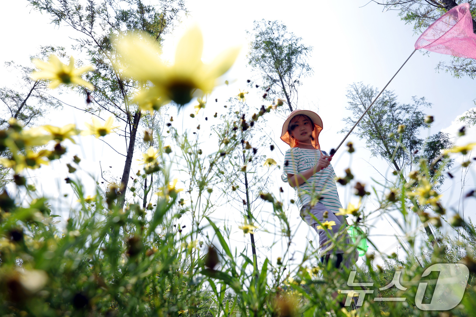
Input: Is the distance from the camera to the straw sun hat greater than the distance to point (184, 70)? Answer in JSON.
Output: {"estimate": true}
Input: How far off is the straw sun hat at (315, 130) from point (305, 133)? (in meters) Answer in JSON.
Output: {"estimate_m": 0.29}
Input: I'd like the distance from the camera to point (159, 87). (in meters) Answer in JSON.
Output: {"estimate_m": 0.42}
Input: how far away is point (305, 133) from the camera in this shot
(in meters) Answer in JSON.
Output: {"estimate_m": 1.81}
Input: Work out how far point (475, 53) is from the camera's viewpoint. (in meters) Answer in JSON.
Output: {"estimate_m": 1.86}
